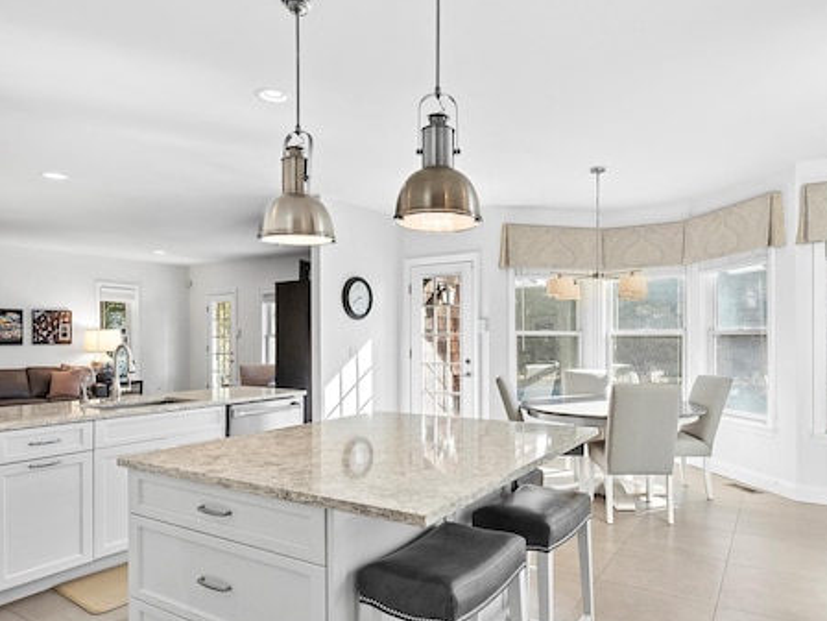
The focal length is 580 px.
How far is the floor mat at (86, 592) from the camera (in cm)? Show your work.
Endpoints: (55, 591), (127, 567)
Real span ≈ 36.9 cm
Apparent span = √((127 - 55)² + (591 - 567)²) = 76 px
Depth = focal length × real span / apparent span = 580 × 36.9 / 76 = 281.6 cm
